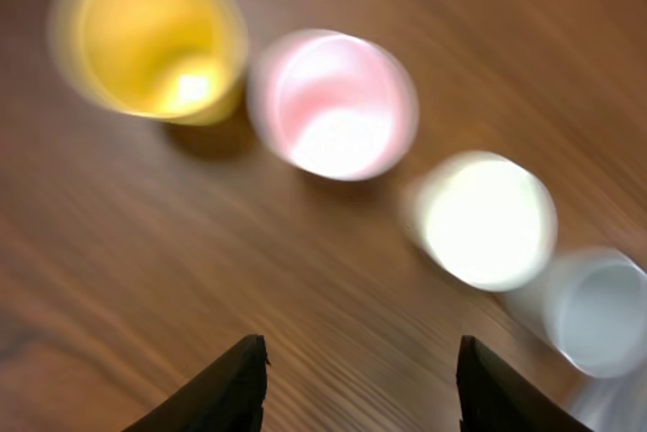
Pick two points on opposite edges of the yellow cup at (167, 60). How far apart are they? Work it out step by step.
True size: about 12.1 cm
Edge pixels: (57, 60), (244, 60)
Size in the image = 244 - 57 = 187 px
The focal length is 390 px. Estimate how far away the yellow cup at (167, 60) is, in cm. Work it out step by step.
Distance from the camera = focal length * true size / size in the image = 390 * 12.1 / 187 = 25.2 cm
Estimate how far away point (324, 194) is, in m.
0.295
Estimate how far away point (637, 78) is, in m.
0.342
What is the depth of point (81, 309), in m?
0.268
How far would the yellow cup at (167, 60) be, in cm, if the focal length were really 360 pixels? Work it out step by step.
Distance from the camera = focal length * true size / size in the image = 360 * 12.1 / 187 = 23.3 cm
